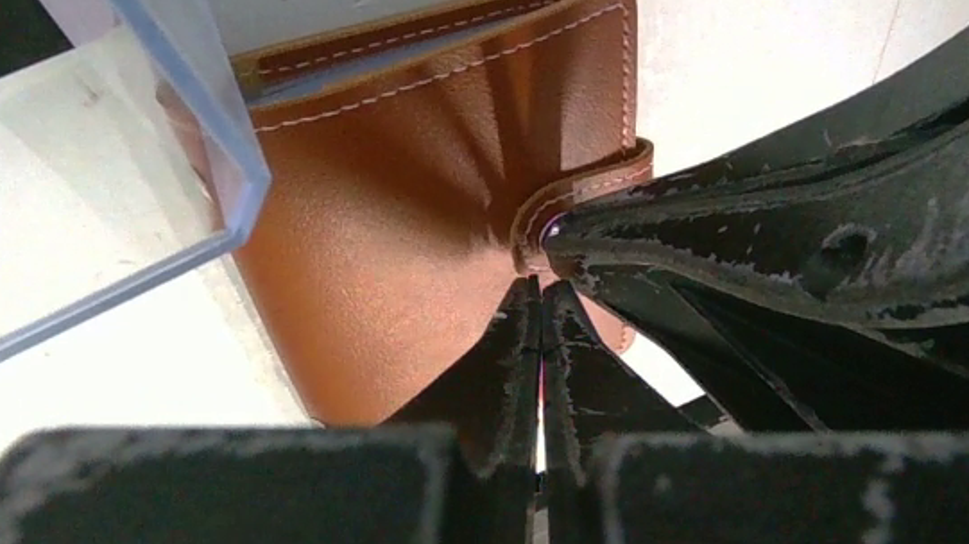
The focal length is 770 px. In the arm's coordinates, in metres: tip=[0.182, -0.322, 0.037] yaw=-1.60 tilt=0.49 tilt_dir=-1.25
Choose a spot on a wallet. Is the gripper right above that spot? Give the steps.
Wallet: pixel (443, 119)
Spot straight below the gripper: (522, 267)
Gap right in the image ~ -0.011 m
Gap up in the image ~ 0.039 m
Image right, in the arm's axes = (cos(yaw), sin(yaw)) = (cos(-1.60), sin(-1.60)) = (-0.029, -1.000)
Image up, in the arm's axes = (-sin(yaw), cos(yaw)) = (1.000, -0.029)
Move = gap right * image right + gap up * image up = -0.011 * (-0.029, -1.000) + 0.039 * (1.000, -0.029) = (0.039, 0.010) m
New position = tip + move = (0.182, -0.322) + (0.039, 0.010) = (0.221, -0.312) m
Distance to move = sqrt(0.039**2 + 0.010**2) = 0.040 m
Lined up (within 0.02 m)? 0.040 >= 0.02, so no
